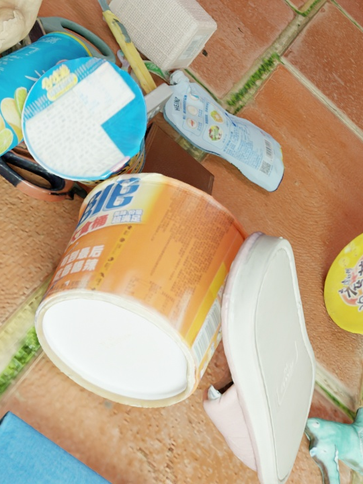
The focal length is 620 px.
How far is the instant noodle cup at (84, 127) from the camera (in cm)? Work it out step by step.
Edges: (21, 119), (147, 120)
Real span: about 10.7 cm
Span in pixels = sqrt((147 - 21)^2 + (120 - 119)^2) = 126 px
Distance = focal length * real span / span in pixels = 620 * 10.7 / 126 = 52.7 cm
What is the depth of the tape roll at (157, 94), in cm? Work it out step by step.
Edges: (150, 61), (151, 118)
Real span: about 7.4 cm
Span in pixels = sqrt((151 - 150)^2 + (118 - 61)^2) = 57 px
Distance = focal length * real span / span in pixels = 620 * 7.4 / 57 = 80.5 cm
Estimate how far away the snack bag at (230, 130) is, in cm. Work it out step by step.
Edges: (170, 96), (282, 178)
Real span: about 17.8 cm
Span in pixels = sqrt((282 - 170)^2 + (178 - 96)^2) = 139 px
Distance = focal length * real span / span in pixels = 620 * 17.8 / 139 = 79.4 cm
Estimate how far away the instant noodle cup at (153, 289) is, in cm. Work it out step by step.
Edges: (187, 184), (99, 394)
Real span: about 16.8 cm
Span in pixels = sqrt((187 - 99)^2 + (394 - 184)^2) = 228 px
Distance = focal length * real span / span in pixels = 620 * 16.8 / 228 = 45.7 cm
